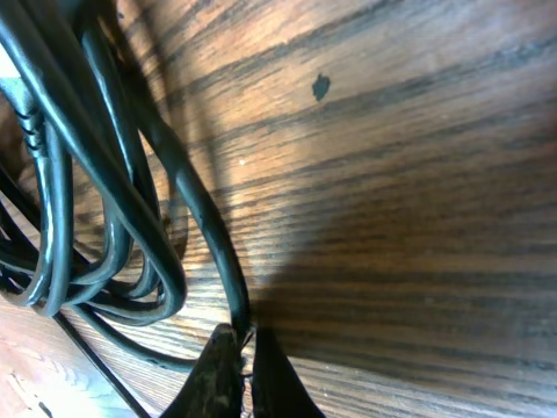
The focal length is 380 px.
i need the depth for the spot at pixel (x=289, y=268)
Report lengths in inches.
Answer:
I'd say 3.0 inches.
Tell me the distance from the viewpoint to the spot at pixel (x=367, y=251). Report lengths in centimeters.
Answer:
Around 6.3 centimeters.
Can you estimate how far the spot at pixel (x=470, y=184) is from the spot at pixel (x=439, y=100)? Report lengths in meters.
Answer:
My estimate is 0.011 meters.
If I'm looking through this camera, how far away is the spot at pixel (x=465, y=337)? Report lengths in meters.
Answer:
0.062 meters, roughly.
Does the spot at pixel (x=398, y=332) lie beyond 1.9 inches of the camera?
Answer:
yes
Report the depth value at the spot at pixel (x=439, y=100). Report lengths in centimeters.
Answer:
It's roughly 4.5 centimeters from the lens.
